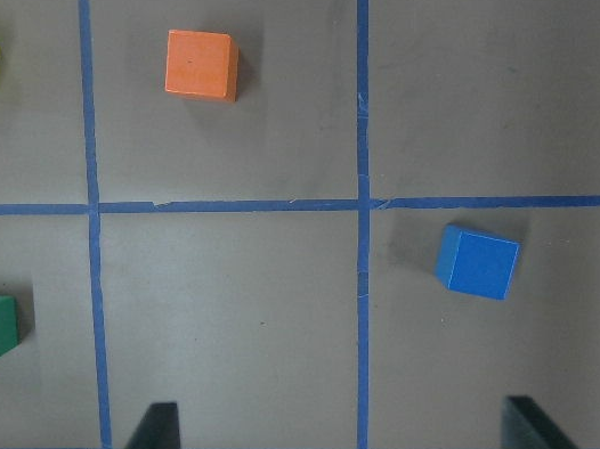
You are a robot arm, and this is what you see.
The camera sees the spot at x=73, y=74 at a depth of 0.469 m.
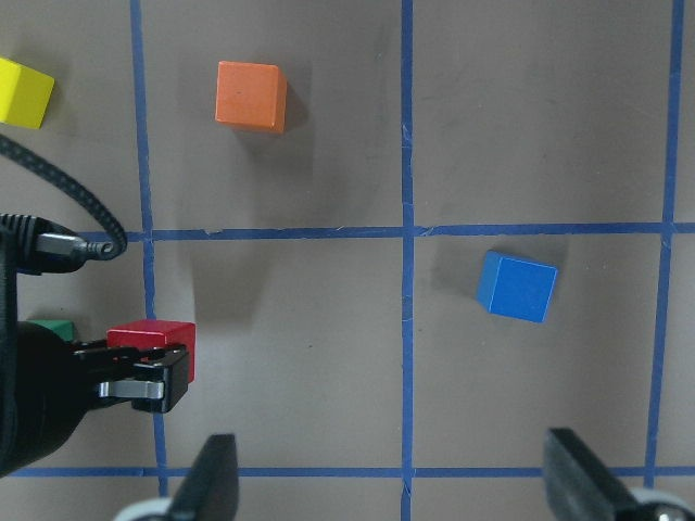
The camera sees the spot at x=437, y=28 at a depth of 0.447 m.
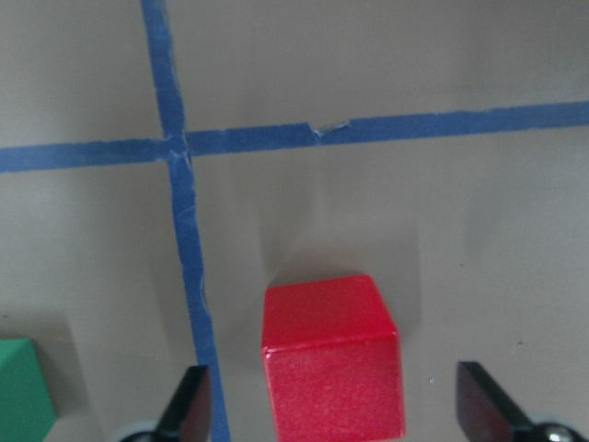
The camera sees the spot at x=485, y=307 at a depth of 0.203 m.
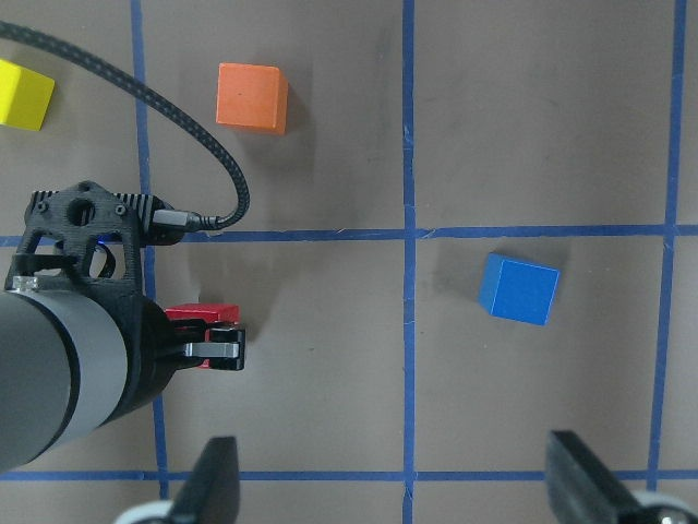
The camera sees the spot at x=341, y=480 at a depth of 0.503 m.
